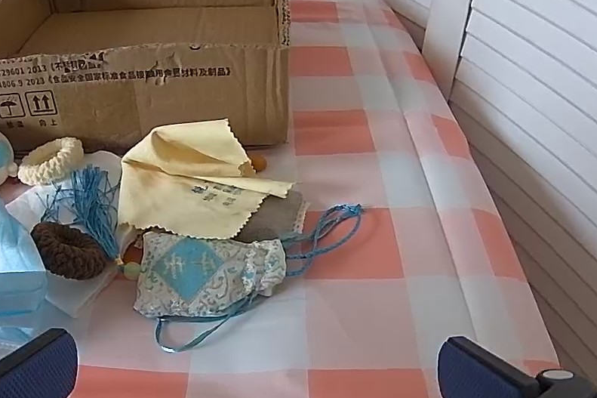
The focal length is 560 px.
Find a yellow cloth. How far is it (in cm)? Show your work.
Pixel: (192, 182)
Opposite edges: (123, 171), (292, 184)
Apparent span = sqrt((292 - 123)^2 + (184 - 171)^2) = 169 px
True span ≈ 10.3 cm
Depth = focal length * true span / apparent span = 560 * 10.3 / 169 = 34.1 cm
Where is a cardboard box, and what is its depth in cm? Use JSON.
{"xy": [109, 72], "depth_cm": 33.2}
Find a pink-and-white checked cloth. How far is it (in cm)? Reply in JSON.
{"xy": [314, 390], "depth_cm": 24.2}
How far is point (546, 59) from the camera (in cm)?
38.7
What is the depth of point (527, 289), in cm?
28.9
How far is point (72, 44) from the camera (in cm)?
48.0
